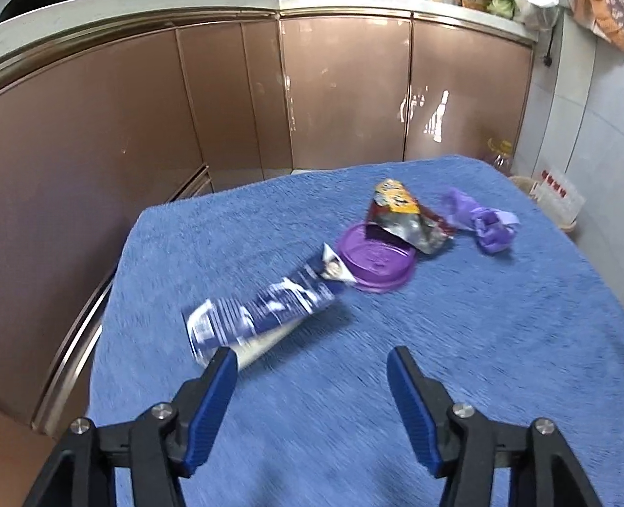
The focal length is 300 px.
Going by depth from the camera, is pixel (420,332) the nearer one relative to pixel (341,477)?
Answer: no
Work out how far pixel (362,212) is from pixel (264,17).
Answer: 80.2 centimeters
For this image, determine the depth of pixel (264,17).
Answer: 70.8 centimeters
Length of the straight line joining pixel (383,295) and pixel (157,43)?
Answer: 51.3 centimeters
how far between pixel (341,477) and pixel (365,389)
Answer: 6.9 centimeters
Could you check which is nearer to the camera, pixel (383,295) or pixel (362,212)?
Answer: pixel (383,295)
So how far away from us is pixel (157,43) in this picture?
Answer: 35.6 centimeters
